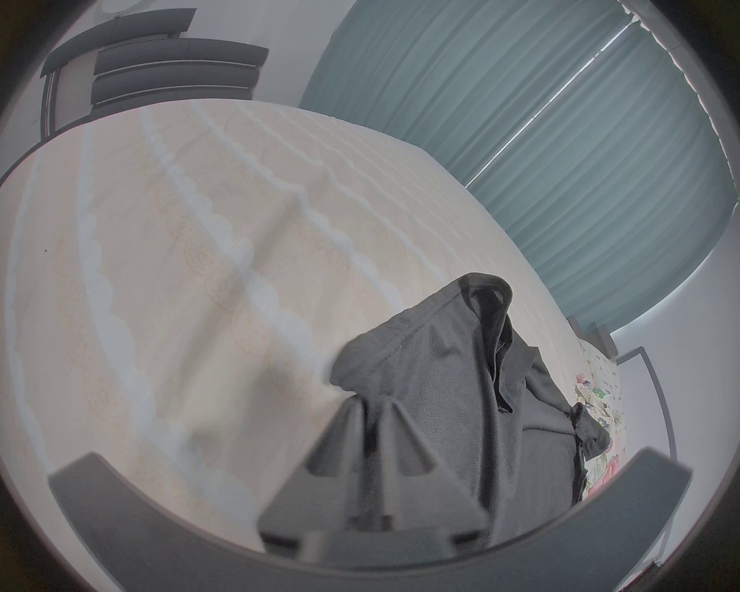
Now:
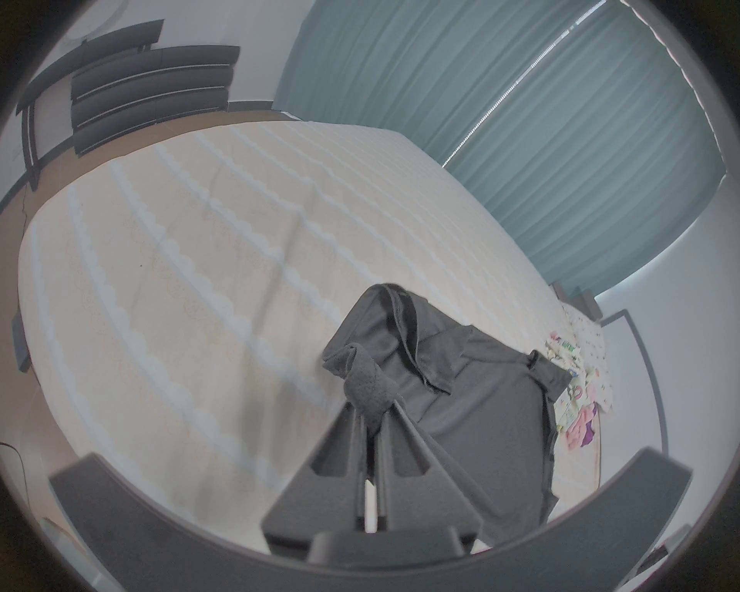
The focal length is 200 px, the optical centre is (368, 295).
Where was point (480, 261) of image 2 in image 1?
[517, 292]
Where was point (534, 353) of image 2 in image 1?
[578, 406]
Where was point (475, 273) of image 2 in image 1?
[517, 308]
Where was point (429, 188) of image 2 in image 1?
[459, 205]
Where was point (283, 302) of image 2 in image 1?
[232, 353]
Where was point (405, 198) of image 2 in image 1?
[438, 209]
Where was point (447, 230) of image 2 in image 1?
[484, 253]
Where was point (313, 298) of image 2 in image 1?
[298, 349]
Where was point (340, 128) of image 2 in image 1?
[363, 130]
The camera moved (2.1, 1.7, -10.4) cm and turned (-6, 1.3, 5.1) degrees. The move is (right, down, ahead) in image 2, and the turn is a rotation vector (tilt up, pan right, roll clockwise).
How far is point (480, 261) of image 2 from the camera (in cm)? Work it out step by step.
Match in image 1: (517, 292)
Lens distortion: too large to triangulate
Estimated depth ≈ 49.0 cm
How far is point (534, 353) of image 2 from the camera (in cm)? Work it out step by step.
Match in image 1: (578, 406)
Lens distortion: too large to triangulate
Estimated depth ≈ 37.3 cm
